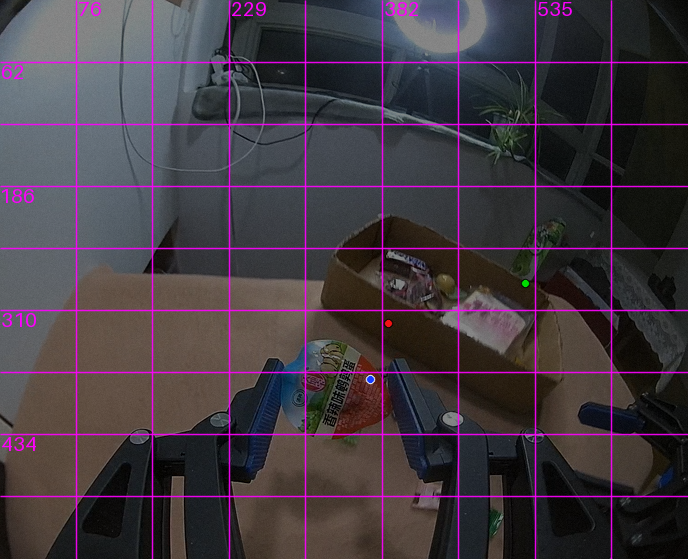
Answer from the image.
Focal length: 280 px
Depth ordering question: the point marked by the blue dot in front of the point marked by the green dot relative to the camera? Yes.
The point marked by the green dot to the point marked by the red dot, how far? 21.5cm.
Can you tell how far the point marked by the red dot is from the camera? 25.4cm.
